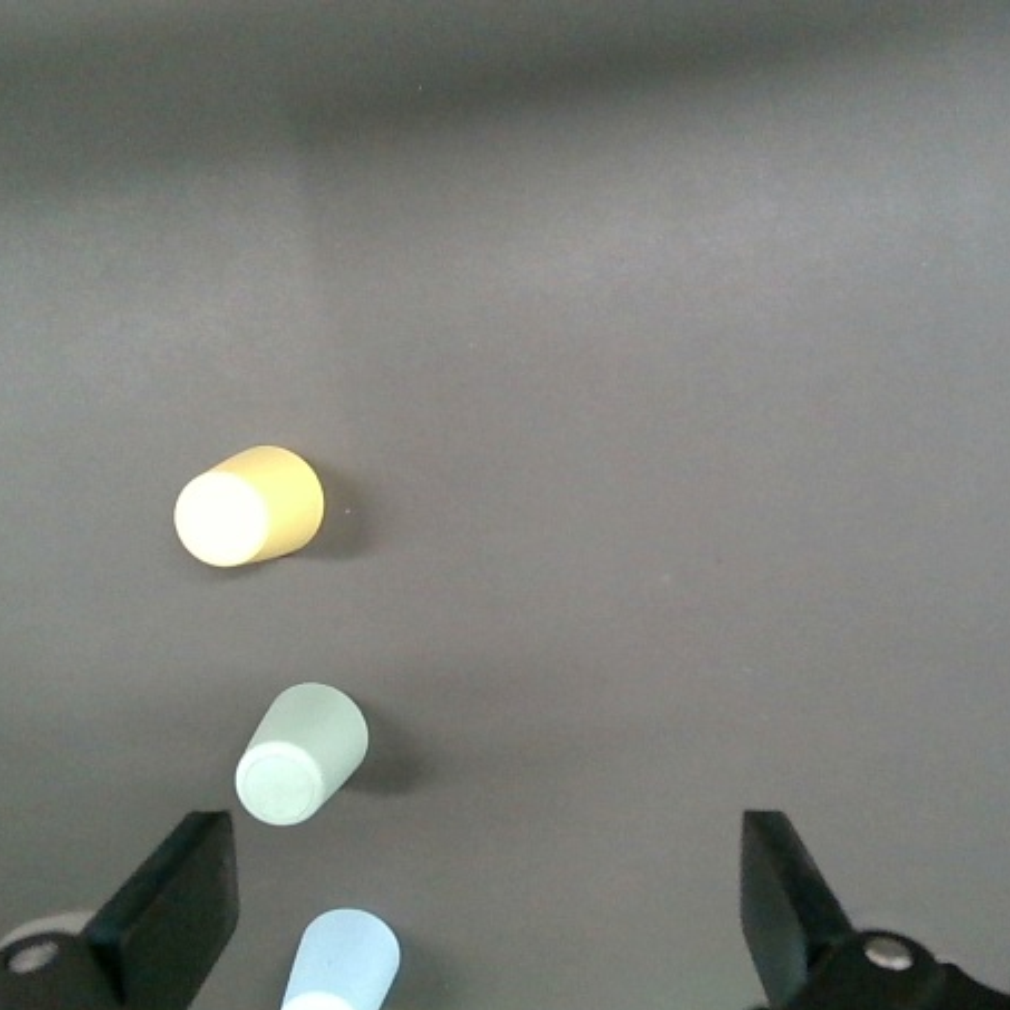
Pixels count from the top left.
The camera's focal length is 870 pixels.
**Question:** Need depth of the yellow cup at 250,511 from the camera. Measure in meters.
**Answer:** 0.508 m

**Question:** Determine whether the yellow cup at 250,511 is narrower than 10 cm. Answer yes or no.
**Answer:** yes

